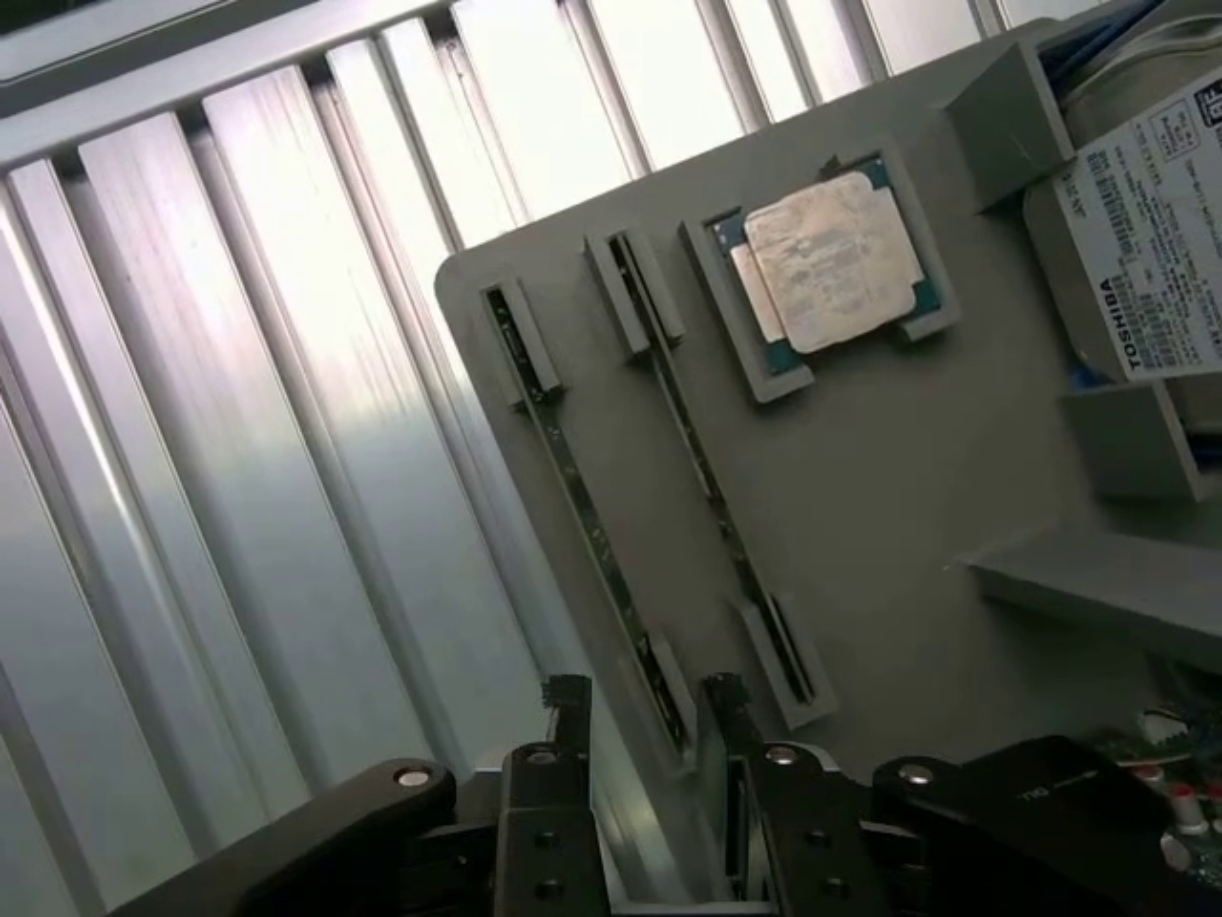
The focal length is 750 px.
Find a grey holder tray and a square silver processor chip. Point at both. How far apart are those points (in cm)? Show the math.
Grey holder tray: pixel (917, 476), depth ≈ 22.5 cm
Square silver processor chip: pixel (831, 258), depth ≈ 20.9 cm
Gap in the image plane ≈ 6.8 cm
Depth gap = 22.5 - 20.9 = 1.6 cm
Straight-line distance = √(gap in the image plane² + depth gap²) = √(6.8² + 1.6²) = 7.0 cm
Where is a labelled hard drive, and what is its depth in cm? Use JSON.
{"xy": [1148, 249], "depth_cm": 17.9}
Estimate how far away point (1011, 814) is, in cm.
9.0
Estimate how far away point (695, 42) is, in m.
0.230
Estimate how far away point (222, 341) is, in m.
0.228
